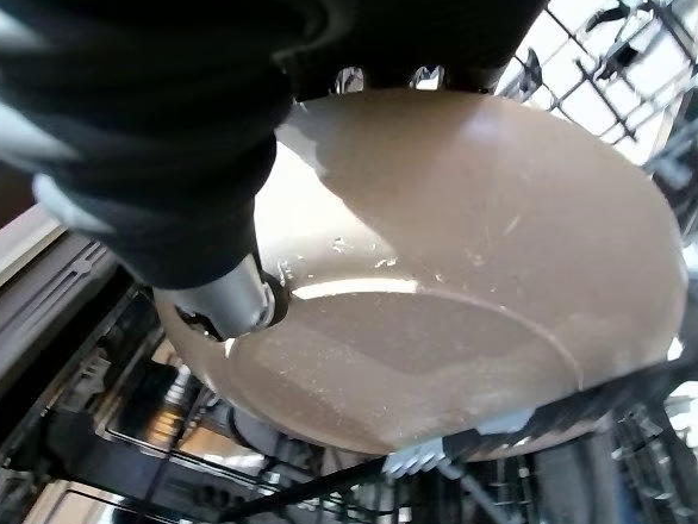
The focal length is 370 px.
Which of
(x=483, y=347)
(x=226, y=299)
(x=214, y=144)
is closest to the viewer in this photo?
(x=214, y=144)

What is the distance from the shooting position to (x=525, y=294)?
0.111 metres

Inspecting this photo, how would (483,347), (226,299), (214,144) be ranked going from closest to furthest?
(214,144) → (226,299) → (483,347)

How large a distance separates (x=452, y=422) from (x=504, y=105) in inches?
5.12

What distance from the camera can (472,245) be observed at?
0.348 ft

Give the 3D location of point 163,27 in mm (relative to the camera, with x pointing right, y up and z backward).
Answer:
(-20, 25, -40)

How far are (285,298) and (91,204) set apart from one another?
2.64 inches

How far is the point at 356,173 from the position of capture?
0.101 m

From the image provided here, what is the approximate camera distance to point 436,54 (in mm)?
89

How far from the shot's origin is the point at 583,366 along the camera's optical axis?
12.8 cm

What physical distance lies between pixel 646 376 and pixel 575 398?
0.024 metres

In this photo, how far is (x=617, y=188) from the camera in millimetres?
109

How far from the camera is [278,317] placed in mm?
121

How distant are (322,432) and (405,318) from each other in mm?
97

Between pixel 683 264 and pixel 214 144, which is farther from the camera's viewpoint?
pixel 683 264

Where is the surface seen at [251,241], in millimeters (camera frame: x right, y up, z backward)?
(-21, 5, -81)

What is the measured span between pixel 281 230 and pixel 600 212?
87mm

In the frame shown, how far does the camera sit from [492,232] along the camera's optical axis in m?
0.106

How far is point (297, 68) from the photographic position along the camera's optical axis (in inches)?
3.58

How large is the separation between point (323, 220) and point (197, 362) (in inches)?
3.33

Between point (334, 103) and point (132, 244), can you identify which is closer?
point (132, 244)

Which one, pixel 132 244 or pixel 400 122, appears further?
pixel 400 122

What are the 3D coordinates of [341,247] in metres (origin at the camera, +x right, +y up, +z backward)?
(-0.002, 0.004, -0.104)
